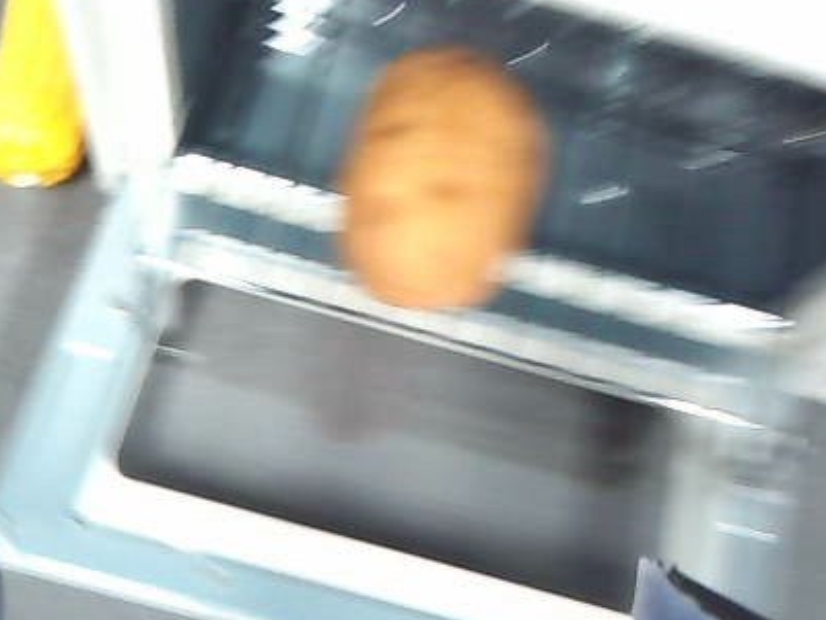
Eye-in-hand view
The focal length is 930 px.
If this photo is mirrored horizontally, which side of the orange-brown potato seen at [443, 171] will the small yellow lumpy ball seen at [27, 97] be on, right or left? Format: JSON
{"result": "right"}
Which should a helper touch first if told to work through the objects from right to left in this photo, the orange-brown potato seen at [443, 171] or the small yellow lumpy ball seen at [27, 97]? Format: JSON
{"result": "the orange-brown potato"}
Is a small rightward camera yaw a good way to centre the cream-white oven seen at [106, 36]? Format: JSON
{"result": "no"}
